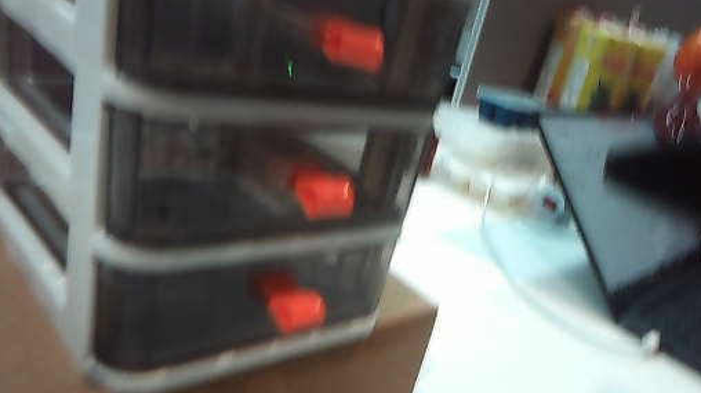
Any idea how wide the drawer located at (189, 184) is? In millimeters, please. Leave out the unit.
41
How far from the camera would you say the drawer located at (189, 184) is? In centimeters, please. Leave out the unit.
21.7
